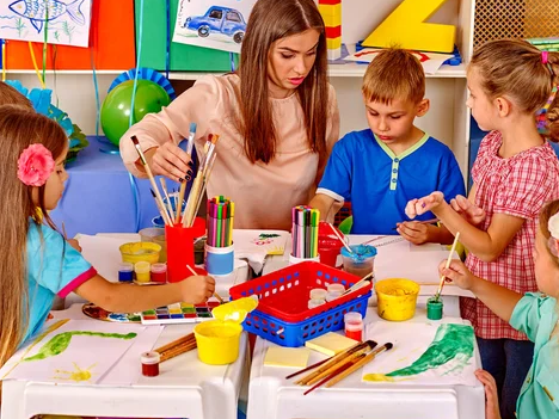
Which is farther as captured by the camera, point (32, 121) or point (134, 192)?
point (134, 192)

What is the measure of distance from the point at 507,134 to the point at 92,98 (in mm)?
1990

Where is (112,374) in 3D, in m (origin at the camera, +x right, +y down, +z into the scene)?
(-0.24, 0.24, 1.29)

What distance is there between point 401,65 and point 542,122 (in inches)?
49.9

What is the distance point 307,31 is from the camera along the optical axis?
6.79 feet

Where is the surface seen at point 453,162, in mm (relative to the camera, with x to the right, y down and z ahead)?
(422, -113, 2110)

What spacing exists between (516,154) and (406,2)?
5.02 feet

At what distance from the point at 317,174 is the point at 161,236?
26.1 inches

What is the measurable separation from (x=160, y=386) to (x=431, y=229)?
2.80ft

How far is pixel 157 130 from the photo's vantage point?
2.11 meters

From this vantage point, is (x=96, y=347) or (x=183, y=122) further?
(x=183, y=122)

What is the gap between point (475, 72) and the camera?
71.5 inches

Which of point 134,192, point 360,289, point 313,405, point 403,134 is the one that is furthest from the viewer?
point 134,192

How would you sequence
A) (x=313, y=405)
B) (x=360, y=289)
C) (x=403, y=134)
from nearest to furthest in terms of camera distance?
(x=313, y=405), (x=360, y=289), (x=403, y=134)

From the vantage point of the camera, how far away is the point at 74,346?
4.54ft

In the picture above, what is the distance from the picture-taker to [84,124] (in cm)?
343

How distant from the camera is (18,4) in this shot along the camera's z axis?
2.94m

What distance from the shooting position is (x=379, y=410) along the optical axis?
4.06ft

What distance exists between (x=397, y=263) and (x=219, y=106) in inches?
28.0

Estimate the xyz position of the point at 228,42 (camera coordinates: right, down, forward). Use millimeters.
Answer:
(-171, -565, 2970)

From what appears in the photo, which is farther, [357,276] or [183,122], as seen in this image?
[183,122]

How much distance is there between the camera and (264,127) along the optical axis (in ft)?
7.25

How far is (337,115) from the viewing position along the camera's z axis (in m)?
2.39
